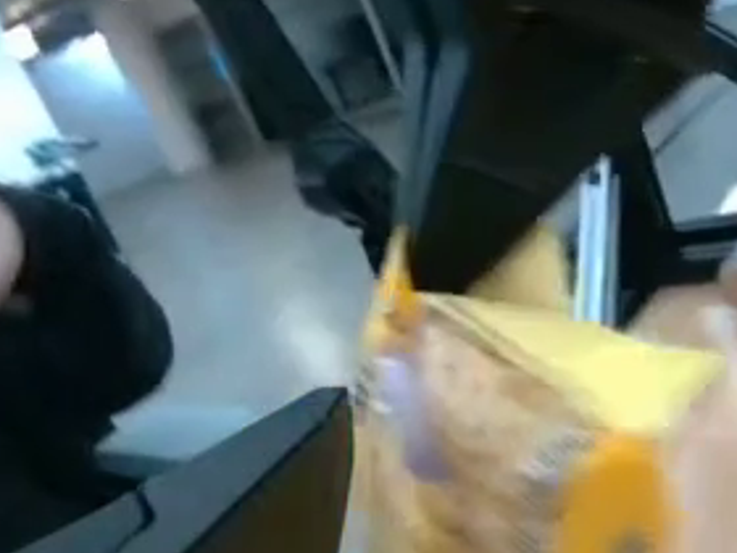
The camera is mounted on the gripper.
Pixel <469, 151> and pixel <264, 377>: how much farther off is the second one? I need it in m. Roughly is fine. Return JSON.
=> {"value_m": 3.1}
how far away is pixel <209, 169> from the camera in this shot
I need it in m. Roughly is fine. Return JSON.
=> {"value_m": 5.5}
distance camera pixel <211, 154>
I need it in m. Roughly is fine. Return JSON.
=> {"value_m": 5.4}
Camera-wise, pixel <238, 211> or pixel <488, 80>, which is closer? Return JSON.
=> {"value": "pixel <488, 80>"}
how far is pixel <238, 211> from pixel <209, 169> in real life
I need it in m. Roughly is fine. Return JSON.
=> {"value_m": 0.3}
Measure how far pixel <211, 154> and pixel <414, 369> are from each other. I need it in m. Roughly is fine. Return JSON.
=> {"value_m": 5.4}
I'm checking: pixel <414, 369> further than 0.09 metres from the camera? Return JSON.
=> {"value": true}
